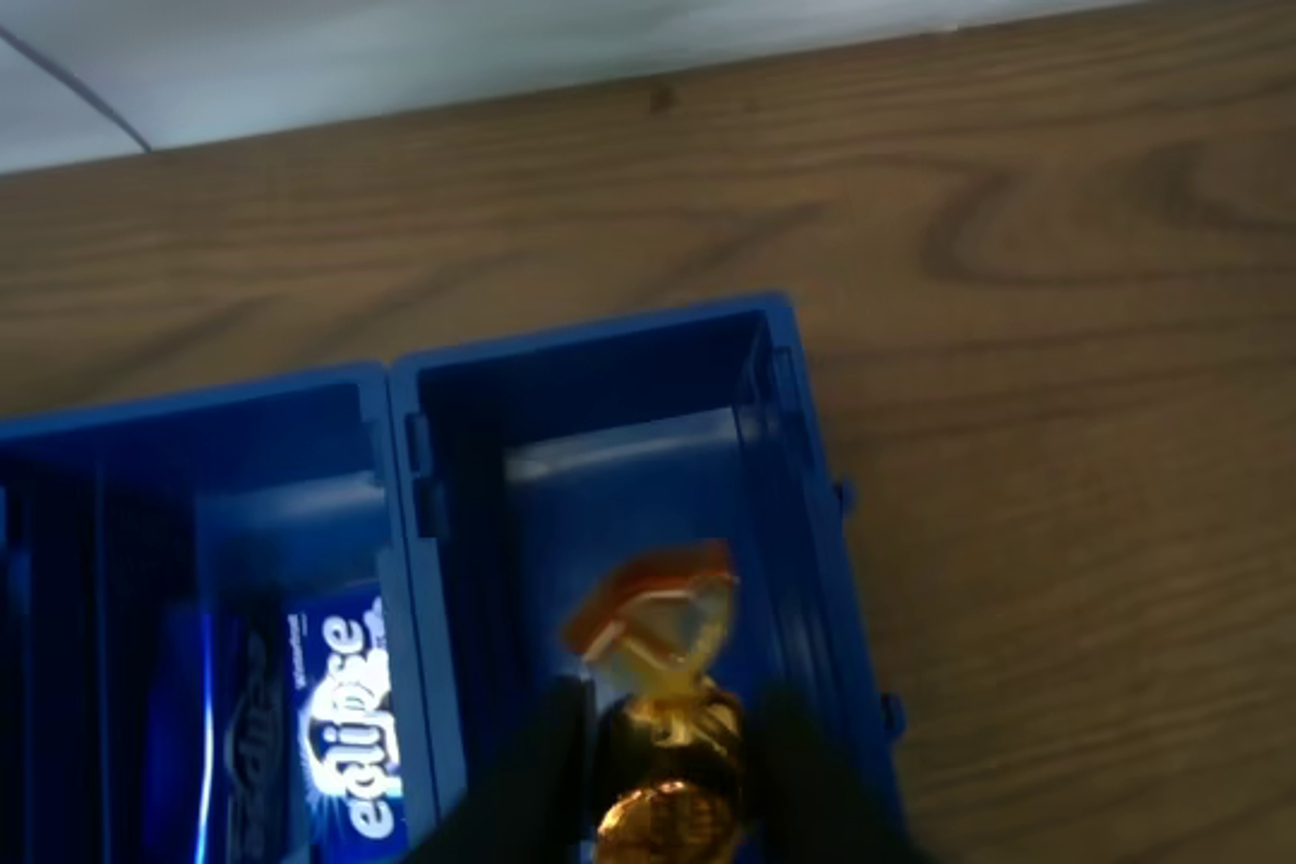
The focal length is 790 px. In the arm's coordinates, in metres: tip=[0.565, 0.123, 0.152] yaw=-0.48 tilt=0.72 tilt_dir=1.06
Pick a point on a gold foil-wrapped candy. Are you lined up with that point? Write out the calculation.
Gold foil-wrapped candy: at (649, 627)
Where the gripper would land if lowered vertically: (686, 680)
Offset right in the image ≈ -0.005 m
Offset up in the image ≈ 0.007 m
Image right, in the arm's axes = (cos(yaw), sin(yaw)) = (cos(-0.48), sin(-0.48)) = (0.887, -0.462)
Image up, in the arm's axes = (-sin(yaw), cos(yaw)) = (0.462, 0.887)
Move = offset right · image right + offset up · image up = -0.005 · (0.887, -0.462) + 0.007 · (0.462, 0.887) = (-0.001, 0.009) m
Goal = tip + move = (0.565, 0.123) + (-0.001, 0.009) = (0.564, 0.132) m
Distance to move = √((-0.001)² + 0.009²) = 0.009 m
Lined up (within 0.02 m)? 0.009 < 0.02, so yes
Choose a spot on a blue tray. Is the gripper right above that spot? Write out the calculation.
Blue tray: at (466, 478)
Where the gripper would land if lowered vertically: (686, 680)
Offset right in the image ≈ -0.058 m
Offset up in the image ≈ 0.043 m
Image right, in the arm's axes = (cos(yaw), sin(yaw)) = (cos(-0.48), sin(-0.48)) = (0.887, -0.462)
Image up, in the arm's axes = (-sin(yaw), cos(yaw)) = (0.462, 0.887)
Move = offset right · image right + offset up · image up = -0.058 · (0.887, -0.462) + 0.043 · (0.462, 0.887) = (-0.032, 0.065) m
Goal = tip + move = (0.565, 0.123) + (-0.032, 0.065) = (0.533, 0.188) m
Distance to move = √((-0.032)² + 0.065²) = 0.072 m
Lined up (within 0.02 m)? 0.072 ≥ 0.02, so no
